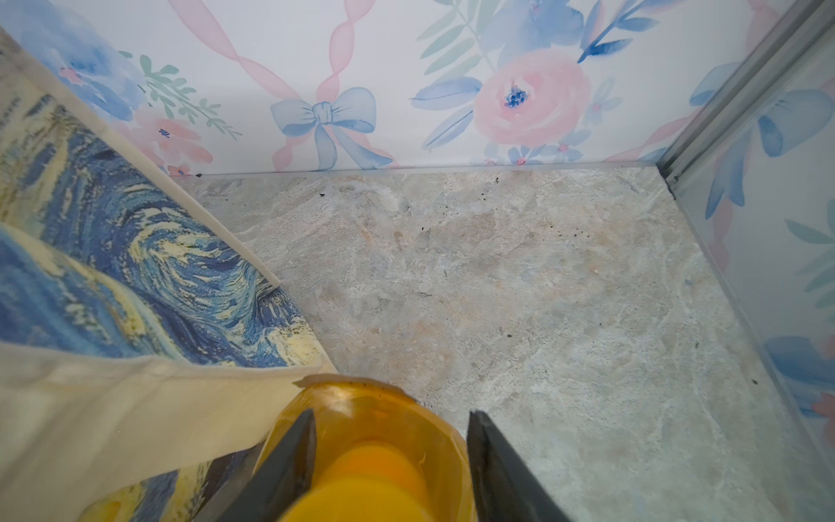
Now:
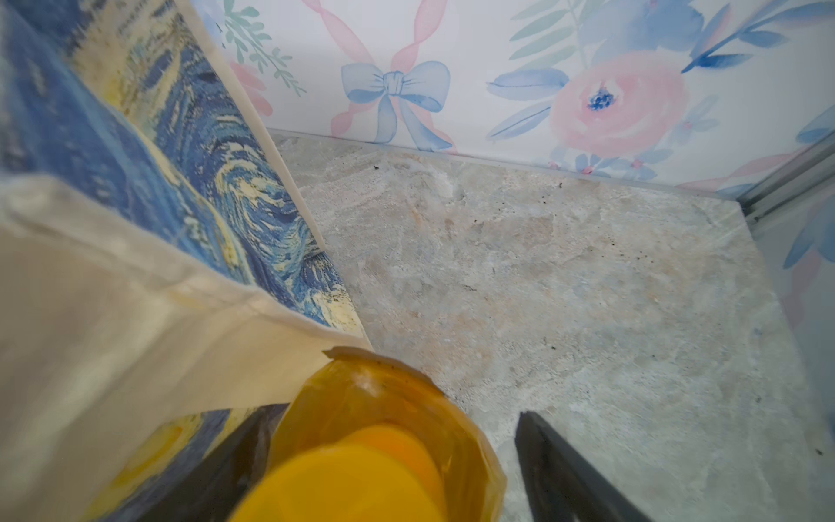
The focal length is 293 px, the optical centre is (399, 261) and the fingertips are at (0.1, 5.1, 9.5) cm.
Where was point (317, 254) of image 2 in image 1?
[272, 291]
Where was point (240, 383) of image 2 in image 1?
[181, 443]
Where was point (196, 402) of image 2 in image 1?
[128, 474]
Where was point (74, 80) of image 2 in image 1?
out of view
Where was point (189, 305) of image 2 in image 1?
[73, 390]
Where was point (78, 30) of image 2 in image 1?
out of view
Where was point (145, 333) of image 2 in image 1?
[25, 428]
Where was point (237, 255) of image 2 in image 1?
[144, 324]
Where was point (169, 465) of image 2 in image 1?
out of view
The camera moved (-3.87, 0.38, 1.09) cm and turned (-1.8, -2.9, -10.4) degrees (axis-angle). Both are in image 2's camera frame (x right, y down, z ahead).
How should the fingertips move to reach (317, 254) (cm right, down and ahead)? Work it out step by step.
In image 1: (272, 291)
Lens distortion: small
With the camera's turn undone = (272, 291) rotated by (1.8, 2.9, 10.4) degrees = (287, 260)
Shift in x = 287 - 317 = -30 px
Pixels from centre = 287 - 399 = -112 px
Depth = (focal length × move right - pixels from centre × move ahead) / shift = (293 × (-3.87) - (-112) × 1.09) / (-30) = (-1133.91 - (-122.08)) / (-30) = -1011.83 / (-30) = 33.7 cm
Right of the camera = (x - centre x) × depth / focal length = (317 - 399) × 33.7 / 293 = -9.4 cm
Down from the camera = (y - centre y) × depth / focal length = (254 - 261) × 33.7 / 293 = -0.8 cm
From the fingertips = (right, down, depth) - fingertips = (-9.4, -0.8, 33.7) - (0.1, 5.1, 9.5) = (-9.5, -5.9, 24.2) cm
Would closing now pinch that exact spot? no
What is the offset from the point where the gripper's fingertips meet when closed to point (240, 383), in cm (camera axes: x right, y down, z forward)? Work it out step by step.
In image 1: (181, 443)
Lens distortion: small
With the camera's turn undone = (181, 443) rotated by (1.8, 2.9, 10.4) degrees = (180, 386)
Shift in x = 180 - 240 = -60 px
Pixels from centre = 180 - 399 = -219 px
Depth = (focal length × move right - pixels from centre × move ahead) / shift = (293 × (-3.87) - (-219) × 1.09) / (-60) = (-1133.91 - (-238.71)) / (-60) = -895.2 / (-60) = 14.9 cm
Right of the camera ≈ -8.1 cm
Down from the camera ≈ 5.8 cm
From the fingertips = (right, down, depth) - fingertips = (-8.1, 5.8, 14.9) - (0.1, 5.1, 9.5) = (-8.2, 0.7, 5.4) cm
Would closing now pinch that exact spot? no
